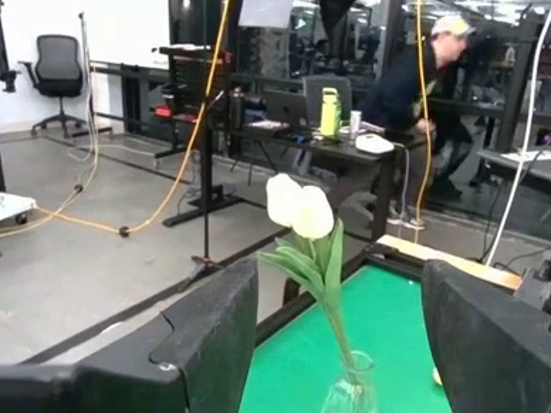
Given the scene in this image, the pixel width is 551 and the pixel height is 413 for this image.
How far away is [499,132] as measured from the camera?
1.394m

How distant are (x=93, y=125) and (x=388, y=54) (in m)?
3.220

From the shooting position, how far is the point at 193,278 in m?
2.580

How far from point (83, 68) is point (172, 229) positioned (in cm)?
274.9

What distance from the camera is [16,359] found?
195.7 centimetres

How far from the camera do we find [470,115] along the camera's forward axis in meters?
3.457

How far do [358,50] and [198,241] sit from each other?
1980mm

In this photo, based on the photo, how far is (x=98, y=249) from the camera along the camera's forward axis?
9.505 ft

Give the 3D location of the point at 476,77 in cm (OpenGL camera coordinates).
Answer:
(153.0, 98.3, -343.0)

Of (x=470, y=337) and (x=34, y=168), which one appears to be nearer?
(x=470, y=337)

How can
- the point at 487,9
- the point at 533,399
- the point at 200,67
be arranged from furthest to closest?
the point at 487,9, the point at 200,67, the point at 533,399

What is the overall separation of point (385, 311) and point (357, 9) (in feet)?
10.807

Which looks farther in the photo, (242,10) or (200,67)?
(242,10)

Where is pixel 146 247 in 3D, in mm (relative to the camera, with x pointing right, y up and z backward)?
(-809, -260, -2946)

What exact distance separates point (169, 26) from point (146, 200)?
149.1 centimetres

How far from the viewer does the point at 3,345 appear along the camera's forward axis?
6.663 ft

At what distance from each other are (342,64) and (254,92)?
119.2 centimetres

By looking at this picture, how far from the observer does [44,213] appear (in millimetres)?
3375

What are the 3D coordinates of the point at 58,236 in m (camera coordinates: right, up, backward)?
(-1.403, -0.194, -3.039)

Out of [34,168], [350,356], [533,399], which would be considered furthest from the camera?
[34,168]

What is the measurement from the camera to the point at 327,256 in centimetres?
39.7

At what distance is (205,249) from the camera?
288.7 cm

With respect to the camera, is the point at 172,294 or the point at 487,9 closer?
the point at 172,294
